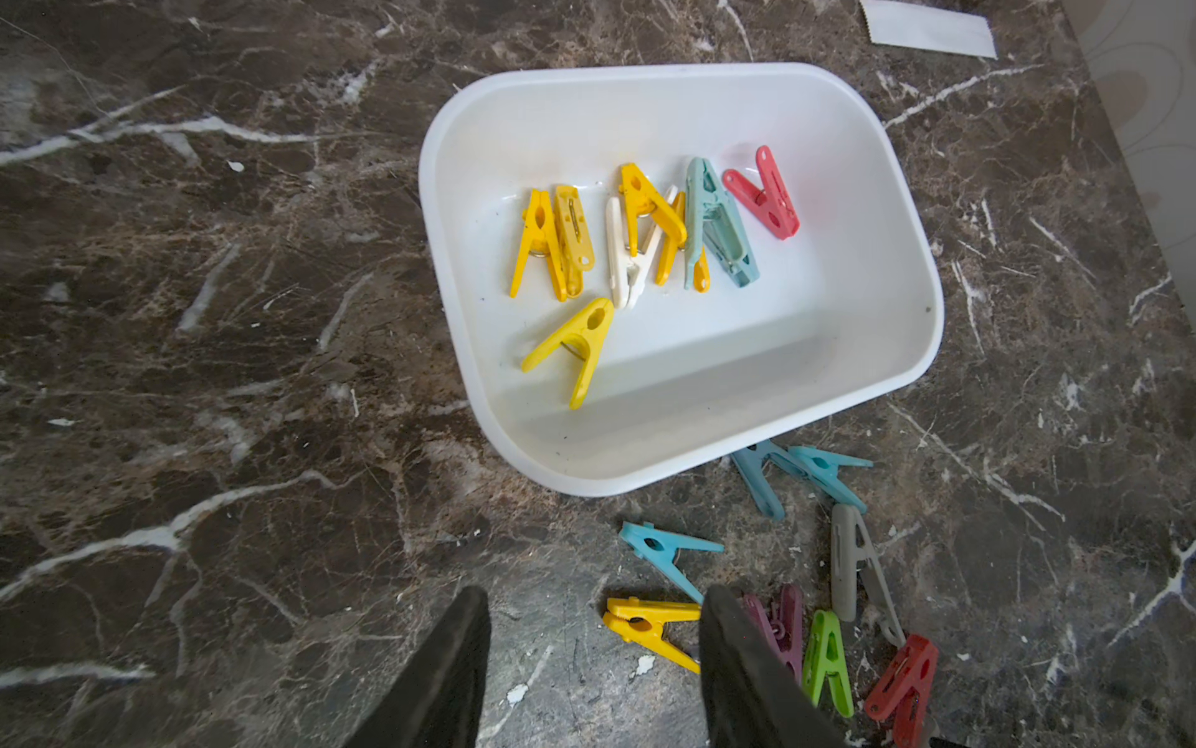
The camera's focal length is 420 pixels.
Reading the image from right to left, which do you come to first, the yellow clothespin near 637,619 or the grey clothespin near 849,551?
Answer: the grey clothespin
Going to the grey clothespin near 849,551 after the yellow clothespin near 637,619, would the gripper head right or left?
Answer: right
